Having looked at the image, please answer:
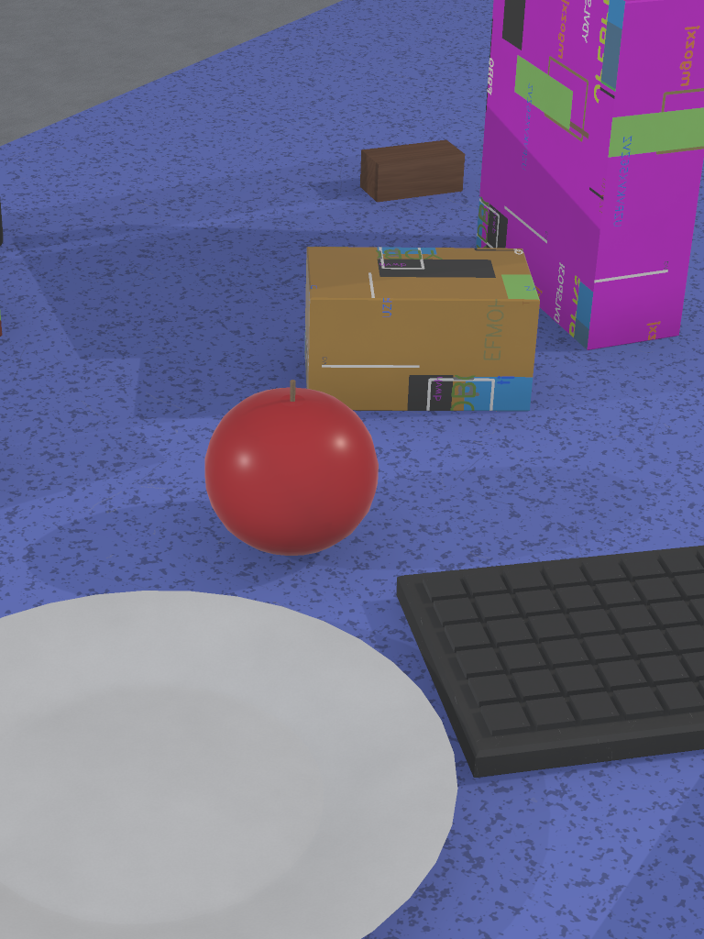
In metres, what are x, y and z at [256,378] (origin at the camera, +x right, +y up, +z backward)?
(-0.054, 0.052, -0.996)

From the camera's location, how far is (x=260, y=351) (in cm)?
102.5

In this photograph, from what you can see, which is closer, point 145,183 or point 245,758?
point 245,758

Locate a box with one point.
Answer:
[421, 327]

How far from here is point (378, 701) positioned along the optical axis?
28.46 inches

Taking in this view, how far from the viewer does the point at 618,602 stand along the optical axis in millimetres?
785

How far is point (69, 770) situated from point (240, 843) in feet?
0.263

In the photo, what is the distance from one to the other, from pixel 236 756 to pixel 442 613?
0.397 feet

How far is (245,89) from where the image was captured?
143.1 centimetres

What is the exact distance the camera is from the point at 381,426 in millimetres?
952

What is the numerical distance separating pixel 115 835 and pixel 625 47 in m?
0.520

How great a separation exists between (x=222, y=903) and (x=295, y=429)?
9.49 inches

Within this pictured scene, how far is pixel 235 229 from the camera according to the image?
118.0 centimetres

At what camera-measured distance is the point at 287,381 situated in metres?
0.995

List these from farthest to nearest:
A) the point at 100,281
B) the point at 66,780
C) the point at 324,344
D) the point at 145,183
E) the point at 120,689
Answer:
1. the point at 145,183
2. the point at 100,281
3. the point at 324,344
4. the point at 120,689
5. the point at 66,780

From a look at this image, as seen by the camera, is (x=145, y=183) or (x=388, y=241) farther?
(x=145, y=183)

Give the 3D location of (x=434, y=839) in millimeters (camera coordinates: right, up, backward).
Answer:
(31, -136, -648)

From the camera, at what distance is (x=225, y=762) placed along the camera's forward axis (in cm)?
70.2
